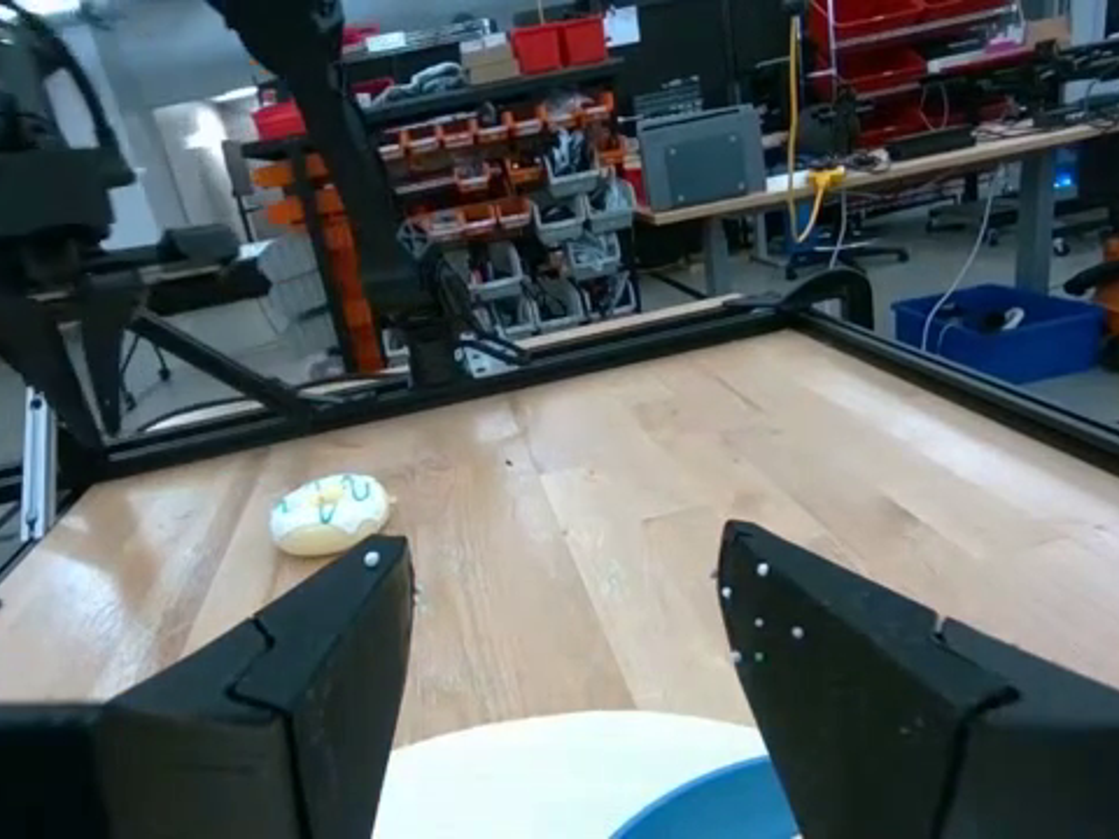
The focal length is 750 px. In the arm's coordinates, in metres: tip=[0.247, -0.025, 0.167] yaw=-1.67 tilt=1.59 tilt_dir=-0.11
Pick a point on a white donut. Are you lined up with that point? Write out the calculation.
White donut: pixel (327, 511)
Going straight down, the gripper lands: below the image
Offset right in the image ~ -0.151 m
Offset up in the image ~ 0.356 m
Image right, in the arm's axes = (cos(yaw), sin(yaw)) = (cos(-1.67), sin(-1.67)) = (-0.099, -0.995)
Image up, in the arm's axes = (-sin(yaw), cos(yaw)) = (0.995, -0.099)
Move = offset right * image right + offset up * image up = -0.151 * (-0.099, -0.995) + 0.356 * (0.995, -0.099) = (0.369, 0.115) m
Goal = tip + move = (0.247, -0.025) + (0.369, 0.115) = (0.616, 0.090) m
Distance to move = sqrt(0.369**2 + 0.115**2) = 0.387 m
Lined up (within 0.02 m)? 0.387 >= 0.02, so no
